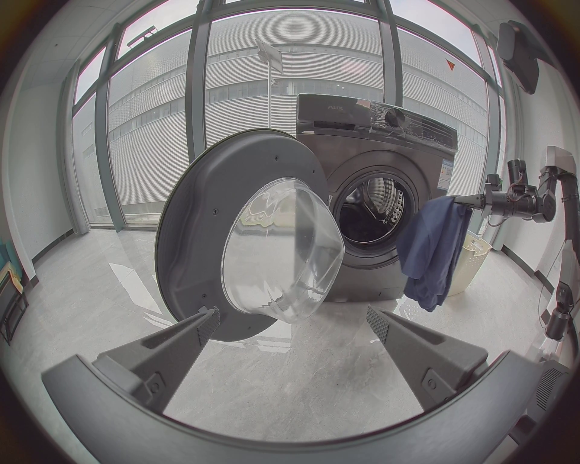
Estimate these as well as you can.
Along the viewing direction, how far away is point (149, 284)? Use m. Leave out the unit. 0.759
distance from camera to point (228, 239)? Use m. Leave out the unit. 0.211
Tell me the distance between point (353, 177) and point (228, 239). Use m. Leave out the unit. 0.424
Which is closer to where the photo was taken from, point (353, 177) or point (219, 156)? point (219, 156)
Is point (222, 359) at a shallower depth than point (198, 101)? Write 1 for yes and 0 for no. 1
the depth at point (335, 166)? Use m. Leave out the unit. 0.446
